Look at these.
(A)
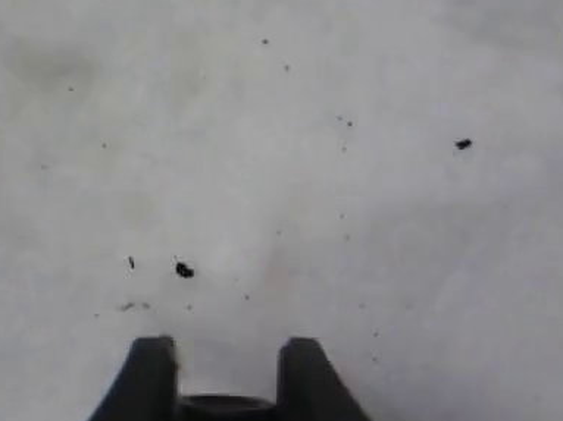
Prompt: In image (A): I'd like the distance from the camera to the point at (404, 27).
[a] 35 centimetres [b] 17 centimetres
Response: b

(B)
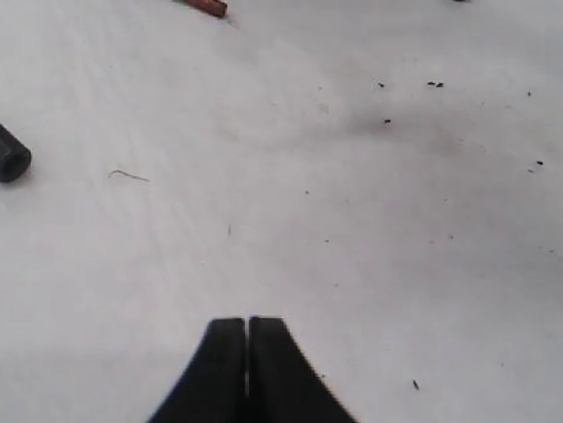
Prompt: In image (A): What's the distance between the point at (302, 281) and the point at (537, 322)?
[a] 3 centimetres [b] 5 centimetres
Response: b

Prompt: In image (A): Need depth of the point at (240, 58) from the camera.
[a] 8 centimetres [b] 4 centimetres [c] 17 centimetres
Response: c

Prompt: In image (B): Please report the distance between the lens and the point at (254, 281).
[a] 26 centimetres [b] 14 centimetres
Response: a

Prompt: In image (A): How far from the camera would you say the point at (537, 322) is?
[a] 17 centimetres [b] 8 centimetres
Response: a

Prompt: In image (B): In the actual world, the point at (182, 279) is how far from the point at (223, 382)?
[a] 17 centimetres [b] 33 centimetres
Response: a

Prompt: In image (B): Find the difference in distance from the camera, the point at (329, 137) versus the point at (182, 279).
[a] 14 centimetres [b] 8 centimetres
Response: b

